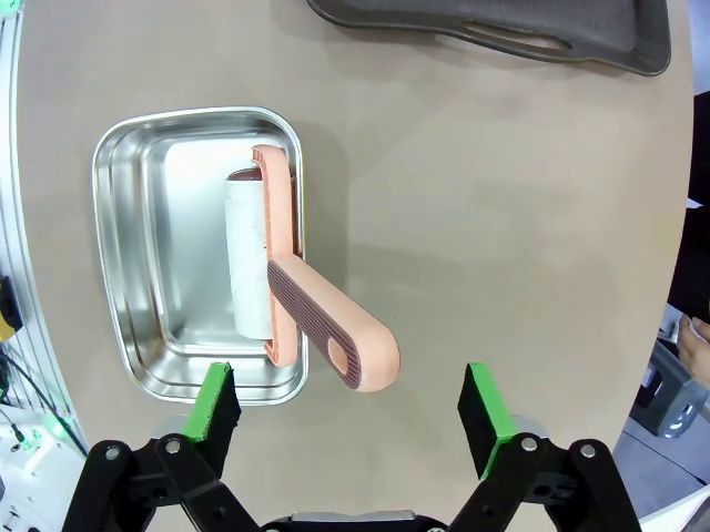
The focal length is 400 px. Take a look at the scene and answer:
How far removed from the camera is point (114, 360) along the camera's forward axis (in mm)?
295

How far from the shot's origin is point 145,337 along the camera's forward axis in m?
0.259

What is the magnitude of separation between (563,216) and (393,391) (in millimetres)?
197

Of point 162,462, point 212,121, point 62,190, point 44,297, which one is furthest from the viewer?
point 44,297

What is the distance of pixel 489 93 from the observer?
25.0cm

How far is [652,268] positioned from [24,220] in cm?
55.9

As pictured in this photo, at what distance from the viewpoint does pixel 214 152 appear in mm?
250

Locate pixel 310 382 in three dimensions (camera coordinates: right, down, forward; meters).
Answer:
(-0.038, 0.088, 0.312)

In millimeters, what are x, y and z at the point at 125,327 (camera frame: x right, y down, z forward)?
(-153, 36, 233)

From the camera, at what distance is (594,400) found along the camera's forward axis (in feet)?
1.140

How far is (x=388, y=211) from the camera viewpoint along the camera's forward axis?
0.895ft

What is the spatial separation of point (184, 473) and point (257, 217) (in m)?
0.162

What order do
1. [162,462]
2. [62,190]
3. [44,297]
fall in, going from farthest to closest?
[44,297] → [62,190] → [162,462]

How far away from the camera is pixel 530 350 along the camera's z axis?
0.319 metres

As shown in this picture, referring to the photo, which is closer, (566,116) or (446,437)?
(566,116)

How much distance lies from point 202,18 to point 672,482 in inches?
94.80

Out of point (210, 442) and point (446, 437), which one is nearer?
point (210, 442)

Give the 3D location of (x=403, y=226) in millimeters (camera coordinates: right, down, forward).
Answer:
(32, -33, 277)

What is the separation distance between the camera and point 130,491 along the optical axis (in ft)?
0.253

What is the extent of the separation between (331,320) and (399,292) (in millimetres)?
158

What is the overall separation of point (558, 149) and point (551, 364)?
0.187 m

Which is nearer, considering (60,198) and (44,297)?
(60,198)

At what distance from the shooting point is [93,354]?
29.1 cm
